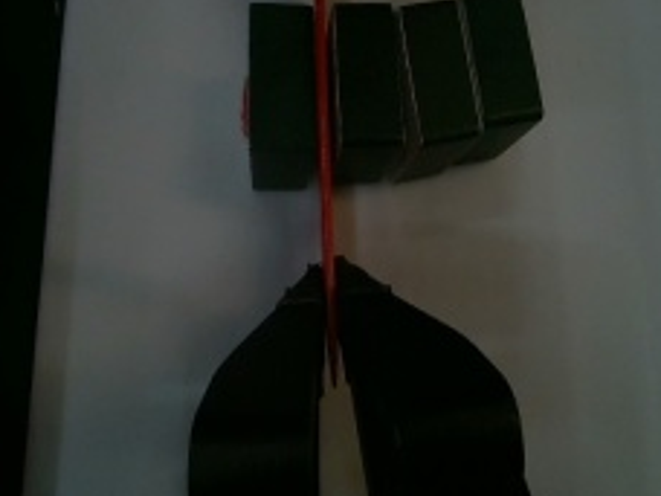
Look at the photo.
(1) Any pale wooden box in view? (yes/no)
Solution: No.
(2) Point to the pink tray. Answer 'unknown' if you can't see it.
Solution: unknown
(3) Find a dark green sushi roll. Give the pixel, then the depth in inches. Answer 'unknown' if you can't see it.
Solution: [430, 88], 5.2 inches
